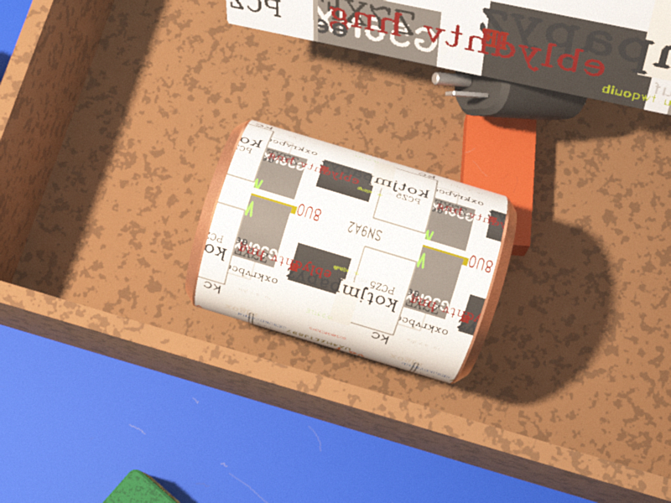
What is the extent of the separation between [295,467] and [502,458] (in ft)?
0.308

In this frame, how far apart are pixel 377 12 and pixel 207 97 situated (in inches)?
4.33

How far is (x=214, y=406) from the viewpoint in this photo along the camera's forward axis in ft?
1.741

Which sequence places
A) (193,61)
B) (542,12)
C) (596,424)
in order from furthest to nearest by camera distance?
(193,61), (596,424), (542,12)

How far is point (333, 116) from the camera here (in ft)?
1.828

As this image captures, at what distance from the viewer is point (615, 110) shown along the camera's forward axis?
0.557m

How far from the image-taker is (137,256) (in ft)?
1.781

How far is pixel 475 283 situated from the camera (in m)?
0.456

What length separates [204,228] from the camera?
458mm

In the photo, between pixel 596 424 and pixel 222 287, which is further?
pixel 596 424

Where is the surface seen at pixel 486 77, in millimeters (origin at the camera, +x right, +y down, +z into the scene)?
(58, -67, 502)

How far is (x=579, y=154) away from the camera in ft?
1.813

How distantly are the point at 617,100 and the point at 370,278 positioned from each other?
113 mm

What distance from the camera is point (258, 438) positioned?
52.8 cm

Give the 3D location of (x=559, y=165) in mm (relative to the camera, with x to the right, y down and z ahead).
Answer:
(95, -37, 552)

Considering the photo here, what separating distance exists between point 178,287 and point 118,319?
0.078m

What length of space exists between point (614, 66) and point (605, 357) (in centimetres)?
13.0

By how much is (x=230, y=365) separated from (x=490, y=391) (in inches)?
4.86

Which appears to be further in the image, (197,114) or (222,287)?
(197,114)

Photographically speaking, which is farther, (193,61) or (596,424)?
(193,61)

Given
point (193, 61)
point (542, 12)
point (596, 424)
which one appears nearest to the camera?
point (542, 12)

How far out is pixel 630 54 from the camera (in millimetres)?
457

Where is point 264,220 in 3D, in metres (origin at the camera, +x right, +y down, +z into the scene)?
(-0.025, -0.011, 0.457)
